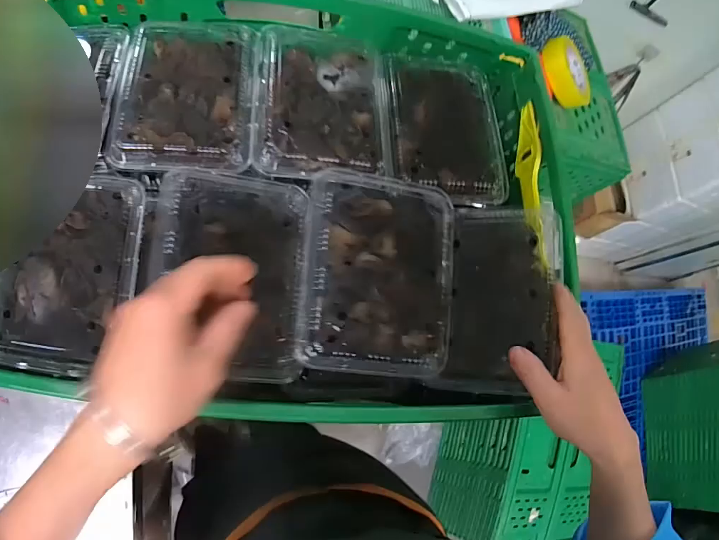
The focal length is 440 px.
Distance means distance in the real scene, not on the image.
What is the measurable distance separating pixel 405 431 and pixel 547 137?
46.35 inches

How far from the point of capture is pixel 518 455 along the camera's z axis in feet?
3.40

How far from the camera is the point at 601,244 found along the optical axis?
158.1 cm

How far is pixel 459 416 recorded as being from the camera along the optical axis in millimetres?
316

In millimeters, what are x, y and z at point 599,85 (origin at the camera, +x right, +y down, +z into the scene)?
(553, -395, 805)

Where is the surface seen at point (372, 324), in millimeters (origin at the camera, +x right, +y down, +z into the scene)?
(11, 45, 367)

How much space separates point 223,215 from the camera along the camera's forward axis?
1.183ft

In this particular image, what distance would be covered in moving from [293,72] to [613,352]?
126.3 centimetres

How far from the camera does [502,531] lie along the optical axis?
3.223ft

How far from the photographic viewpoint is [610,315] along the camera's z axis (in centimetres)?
164.3

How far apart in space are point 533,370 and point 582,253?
158.0 cm

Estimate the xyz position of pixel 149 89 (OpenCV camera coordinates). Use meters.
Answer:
(-0.188, -0.169, 0.345)

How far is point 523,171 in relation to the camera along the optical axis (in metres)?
0.47

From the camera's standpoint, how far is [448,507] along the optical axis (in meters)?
1.21

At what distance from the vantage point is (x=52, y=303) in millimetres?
283
